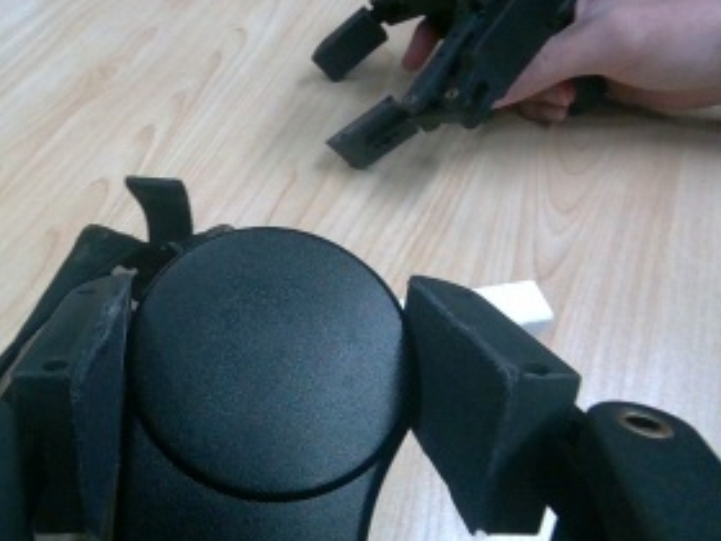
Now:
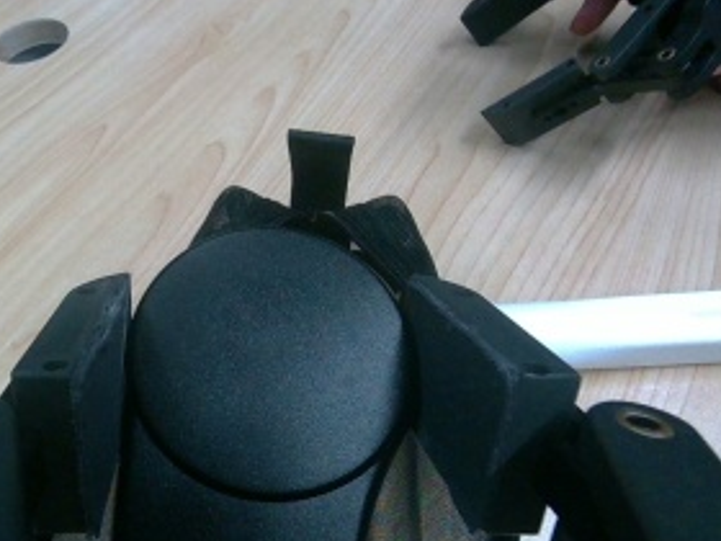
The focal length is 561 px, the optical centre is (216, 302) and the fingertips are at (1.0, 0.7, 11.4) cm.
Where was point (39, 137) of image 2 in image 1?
out of view
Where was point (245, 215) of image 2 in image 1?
[100, 250]
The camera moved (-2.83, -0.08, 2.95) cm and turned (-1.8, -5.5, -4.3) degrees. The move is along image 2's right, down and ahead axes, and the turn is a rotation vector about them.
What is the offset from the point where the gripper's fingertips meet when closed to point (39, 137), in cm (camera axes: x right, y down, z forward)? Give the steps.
In image 1: out of view, so can't triangulate
Depth by eye ≈ 30.1 cm
Right of the camera = (x − centre x) × depth / focal length = (39 − 216) × 30.1 / 561 = -9.5 cm
Down from the camera = (y − centre y) × depth / focal length = (137 − 302) × 30.1 / 561 = -8.9 cm
Offset = (right, down, depth) − fingertips = (-9.5, -8.9, 30.1) − (1.0, 0.7, 11.4) = (-10.5, -9.6, 18.7) cm
Would closing now pinch that exact spot? no
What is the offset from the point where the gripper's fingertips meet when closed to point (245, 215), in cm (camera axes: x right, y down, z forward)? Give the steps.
In image 1: (100, 250)
Lens distortion: small
With the camera's turn undone = (100, 250) rotated by (1.8, 5.5, 4.3) degrees = (160, 227)
Parallax in x = 160 − 245 = -85 px
Pixels from centre = 160 − 216 = -56 px
Depth = (focal length × move right − pixels from centre × move ahead) / parallax = (561 × (-2.83) − (-56) × 2.95) / (-85) = (-1587.63 − (-165.2)) / (-85) = -1422.43 / (-85) = 16.7 cm
Right of the camera = (x − centre x) × depth / focal length = (245 − 216) × 16.7 / 561 = 0.9 cm
Down from the camera = (y − centre y) × depth / focal length = (215 − 302) × 16.7 / 561 = -2.6 cm
Offset = (right, down, depth) − fingertips = (0.9, -2.6, 16.7) − (1.0, 0.7, 11.4) = (-0.1, -3.3, 5.3) cm
Would closing now pinch that exact spot? no
